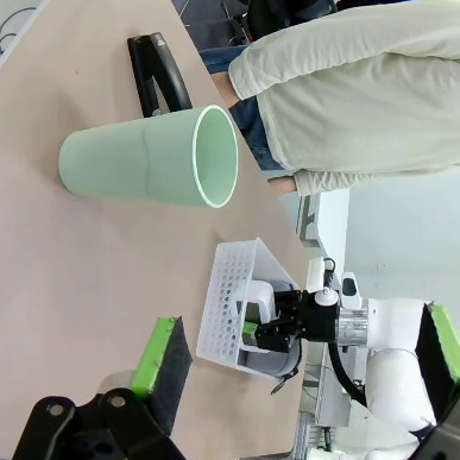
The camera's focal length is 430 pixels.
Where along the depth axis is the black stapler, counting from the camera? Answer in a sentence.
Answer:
That's 47.9 centimeters.
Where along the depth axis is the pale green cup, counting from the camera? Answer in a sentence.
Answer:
That's 32.7 centimeters.
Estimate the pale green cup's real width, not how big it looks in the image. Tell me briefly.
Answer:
About 7.1 centimeters.
